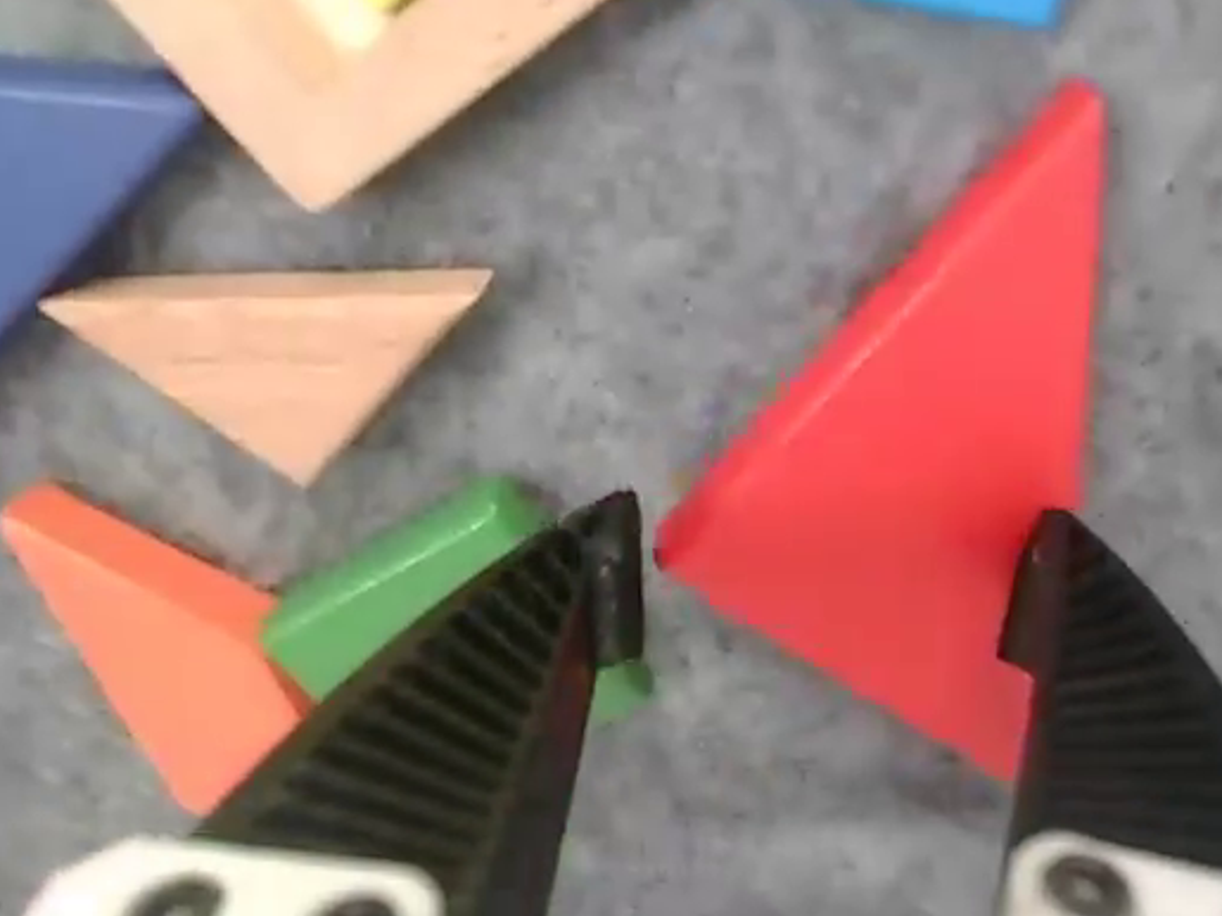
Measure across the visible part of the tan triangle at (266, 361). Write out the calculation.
Physical size ≈ 2.1 cm
Endpoints: (265, 273), (268, 461)
Apparent size = √((268 - 265)² + (461 - 273)²) = 188 px
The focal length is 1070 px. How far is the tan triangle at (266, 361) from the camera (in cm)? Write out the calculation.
Distance = focal length · physical size / apparent size = 1070 · 2.1 / 188 = 12.0 cm
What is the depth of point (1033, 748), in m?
0.089
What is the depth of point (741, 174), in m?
0.111
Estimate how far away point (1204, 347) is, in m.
0.116
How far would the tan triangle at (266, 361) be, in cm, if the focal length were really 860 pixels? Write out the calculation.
Distance = focal length · physical size / apparent size = 860 · 2.1 / 188 = 9.6 cm
